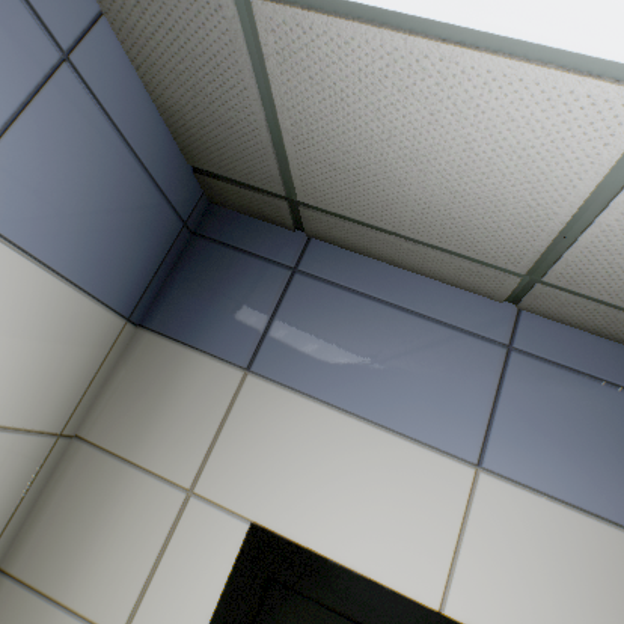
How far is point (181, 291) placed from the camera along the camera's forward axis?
7.42 feet

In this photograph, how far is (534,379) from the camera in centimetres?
199

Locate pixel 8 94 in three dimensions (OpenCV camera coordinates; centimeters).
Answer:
(-77, -56, 121)

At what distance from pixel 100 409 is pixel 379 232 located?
4.53 ft

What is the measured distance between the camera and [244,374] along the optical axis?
2.12 m

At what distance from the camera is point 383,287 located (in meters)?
2.17

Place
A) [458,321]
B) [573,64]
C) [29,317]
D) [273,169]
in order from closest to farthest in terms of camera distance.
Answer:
[573,64]
[29,317]
[273,169]
[458,321]

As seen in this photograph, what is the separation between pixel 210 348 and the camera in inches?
85.2

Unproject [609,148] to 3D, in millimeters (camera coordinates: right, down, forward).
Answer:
(703, -388, 1066)

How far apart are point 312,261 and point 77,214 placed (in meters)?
1.01

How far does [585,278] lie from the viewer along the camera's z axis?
1632mm

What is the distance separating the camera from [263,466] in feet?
6.56

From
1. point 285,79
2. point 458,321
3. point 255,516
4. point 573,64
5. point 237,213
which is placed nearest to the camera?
point 573,64

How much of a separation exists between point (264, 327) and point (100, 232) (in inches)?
30.7

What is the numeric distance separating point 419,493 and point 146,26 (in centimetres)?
185

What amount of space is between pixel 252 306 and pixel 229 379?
33cm

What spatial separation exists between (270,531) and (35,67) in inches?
66.6

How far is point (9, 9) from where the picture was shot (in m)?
1.11

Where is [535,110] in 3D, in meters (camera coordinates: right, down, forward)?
(0.52, -0.47, 1.05)

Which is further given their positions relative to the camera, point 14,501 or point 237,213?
point 237,213

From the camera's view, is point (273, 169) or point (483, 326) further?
point (483, 326)

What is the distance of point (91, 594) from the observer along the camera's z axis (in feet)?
6.35

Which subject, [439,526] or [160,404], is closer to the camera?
[439,526]
